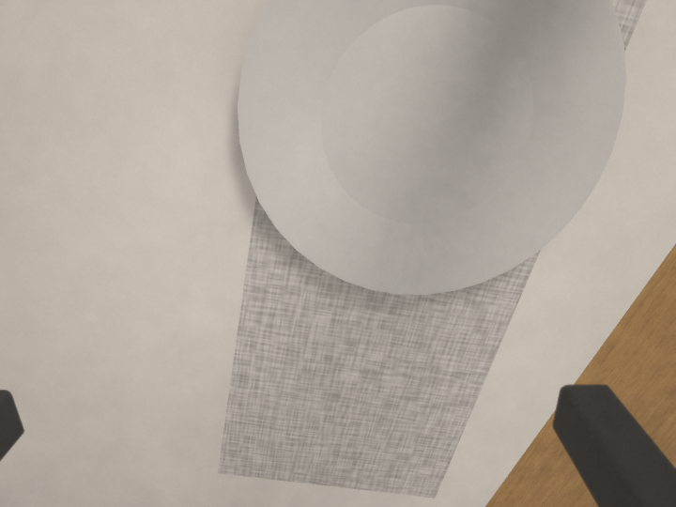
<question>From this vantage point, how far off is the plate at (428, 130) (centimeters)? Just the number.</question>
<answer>33.2</answer>
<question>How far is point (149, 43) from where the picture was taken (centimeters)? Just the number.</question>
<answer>30.7</answer>
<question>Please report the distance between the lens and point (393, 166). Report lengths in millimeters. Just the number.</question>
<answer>343</answer>
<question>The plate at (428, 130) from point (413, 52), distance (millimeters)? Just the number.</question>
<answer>53</answer>
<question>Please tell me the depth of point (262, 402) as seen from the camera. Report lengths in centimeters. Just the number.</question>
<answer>43.8</answer>
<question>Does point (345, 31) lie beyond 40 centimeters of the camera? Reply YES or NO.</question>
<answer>NO</answer>
